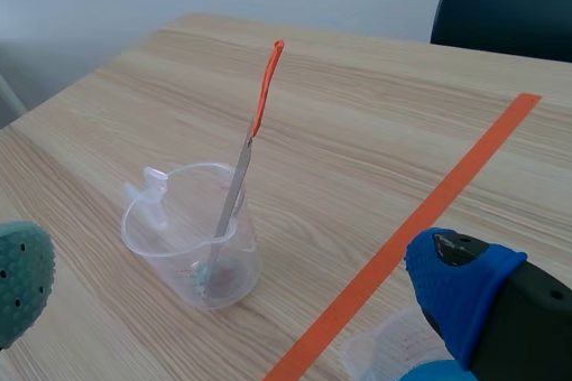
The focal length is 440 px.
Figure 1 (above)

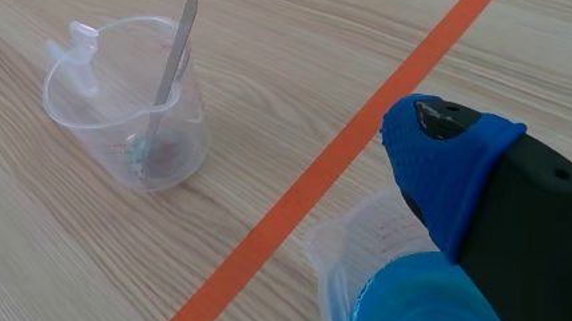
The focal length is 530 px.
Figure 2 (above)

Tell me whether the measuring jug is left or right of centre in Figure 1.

left

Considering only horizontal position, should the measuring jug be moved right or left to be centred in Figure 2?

right

